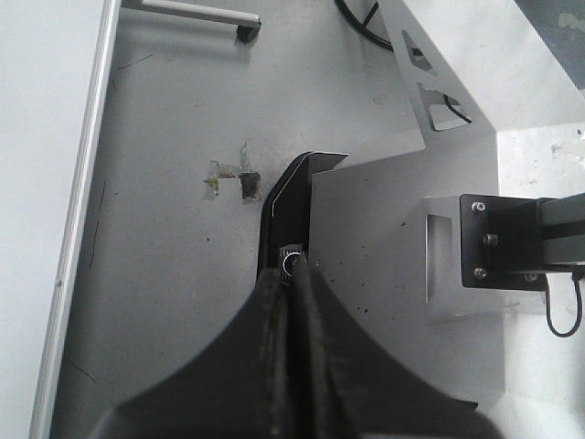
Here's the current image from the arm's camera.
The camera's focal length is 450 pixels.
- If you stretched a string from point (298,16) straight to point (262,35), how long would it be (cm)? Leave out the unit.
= 11.4
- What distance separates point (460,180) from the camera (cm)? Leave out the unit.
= 52.0
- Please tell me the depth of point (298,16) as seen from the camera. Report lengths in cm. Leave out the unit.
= 120.2
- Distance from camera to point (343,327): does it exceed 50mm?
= Yes.
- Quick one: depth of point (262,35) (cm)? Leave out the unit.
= 117.7
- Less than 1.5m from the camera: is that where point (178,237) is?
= Yes.
